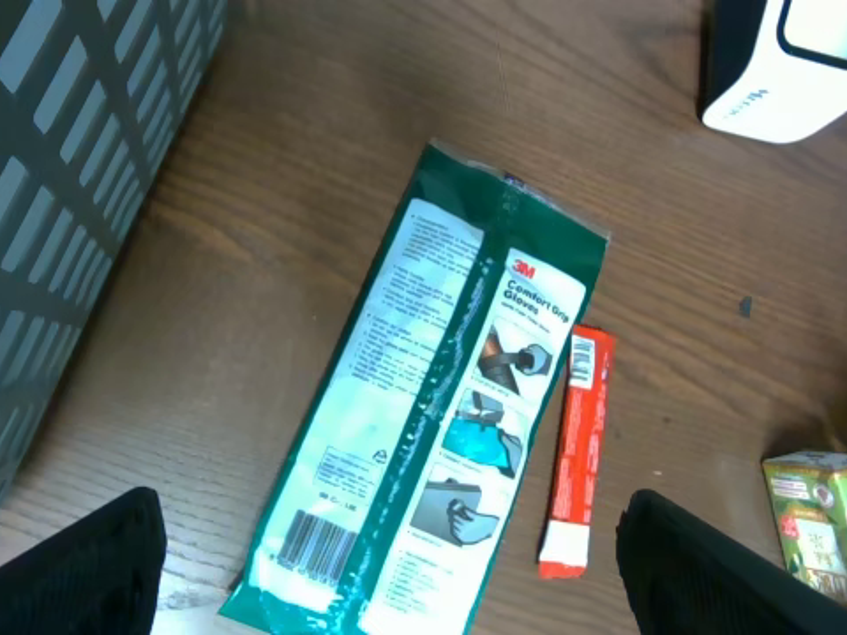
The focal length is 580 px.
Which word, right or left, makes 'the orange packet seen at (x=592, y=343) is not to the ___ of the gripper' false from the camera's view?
Right.
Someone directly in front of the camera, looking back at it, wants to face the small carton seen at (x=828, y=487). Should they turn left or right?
Left.
